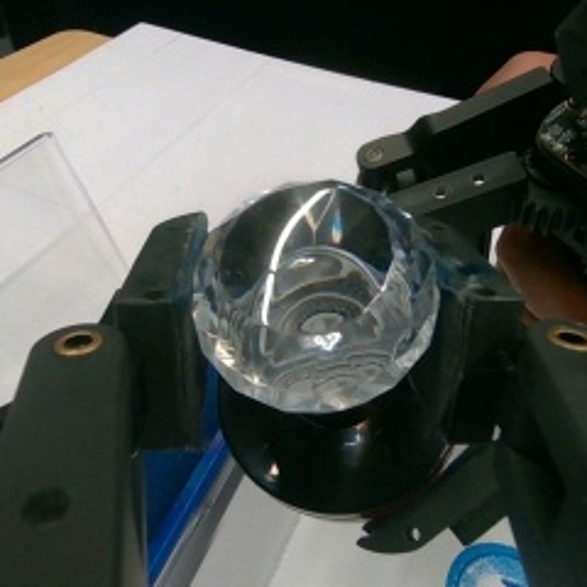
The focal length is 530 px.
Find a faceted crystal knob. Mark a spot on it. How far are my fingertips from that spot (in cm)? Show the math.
Where the fingertips would meet: at (295, 271), depth ≈ 10.8 cm
Faceted crystal knob: at (316, 270), depth ≈ 9.1 cm
Forward = object depth − fingertip depth = 9.1 − 10.8 = -1.7 cm
Right of the fingertips ≈ 0.3 cm
Down from the fingertips ≈ 0.1 cm
Straight-line distance = √(forward² + right² + down²) = √((-1.7)² + 0.3² + 0.1²) = 1.7 cm
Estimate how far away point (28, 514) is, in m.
0.05
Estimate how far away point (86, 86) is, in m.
0.44
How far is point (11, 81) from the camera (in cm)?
47.2
